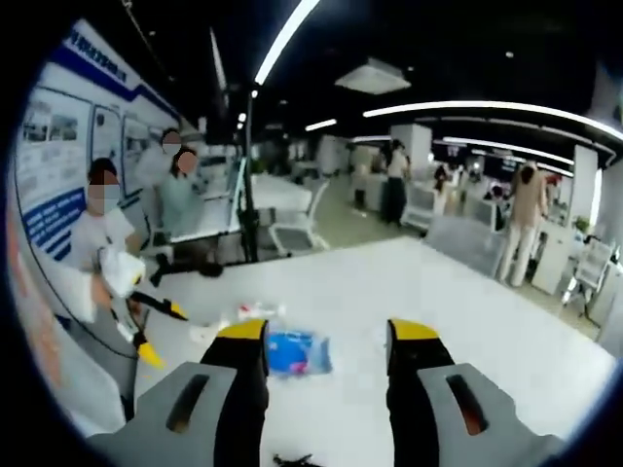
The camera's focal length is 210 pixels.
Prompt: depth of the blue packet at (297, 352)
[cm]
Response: That's 36 centimeters.

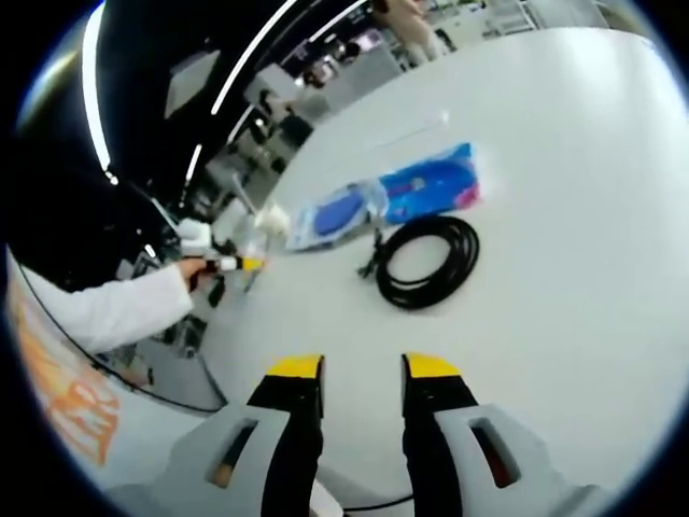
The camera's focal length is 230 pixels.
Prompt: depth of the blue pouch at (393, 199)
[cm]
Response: That's 29 centimeters.

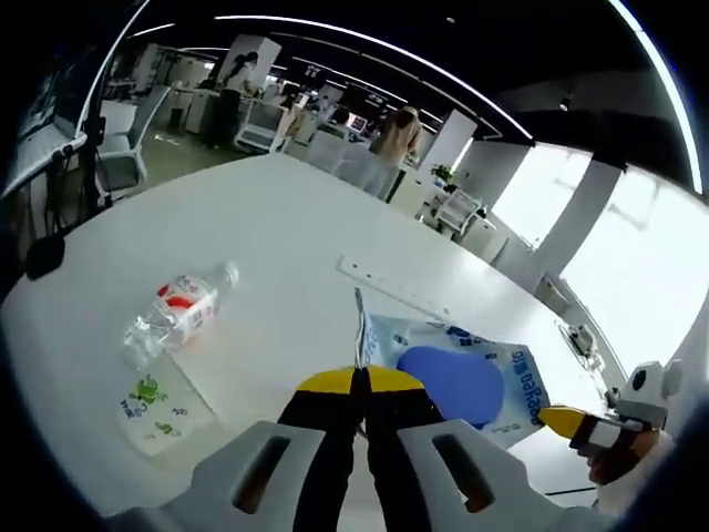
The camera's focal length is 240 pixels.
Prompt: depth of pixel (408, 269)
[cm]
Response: That's 57 centimeters.

